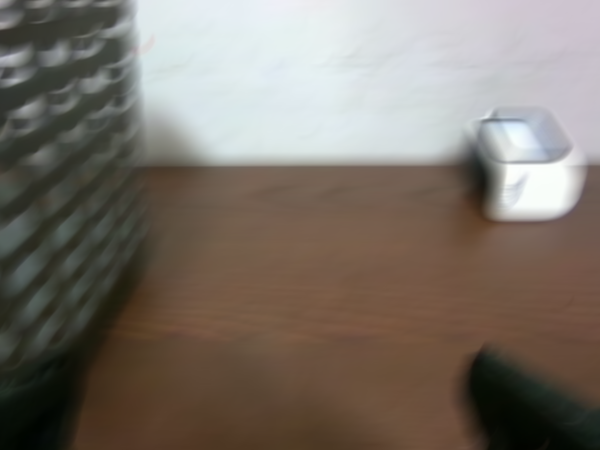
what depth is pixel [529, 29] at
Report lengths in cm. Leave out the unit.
53.4
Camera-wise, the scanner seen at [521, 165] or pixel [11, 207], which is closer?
pixel [11, 207]
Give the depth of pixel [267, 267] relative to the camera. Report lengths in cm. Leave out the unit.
39.8
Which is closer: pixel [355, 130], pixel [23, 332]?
pixel [23, 332]
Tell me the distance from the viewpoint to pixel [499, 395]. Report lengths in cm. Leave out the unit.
8.5
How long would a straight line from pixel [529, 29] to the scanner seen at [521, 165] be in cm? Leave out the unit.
20.9
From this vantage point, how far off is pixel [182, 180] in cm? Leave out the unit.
56.5
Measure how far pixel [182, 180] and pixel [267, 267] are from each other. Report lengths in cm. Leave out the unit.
23.7
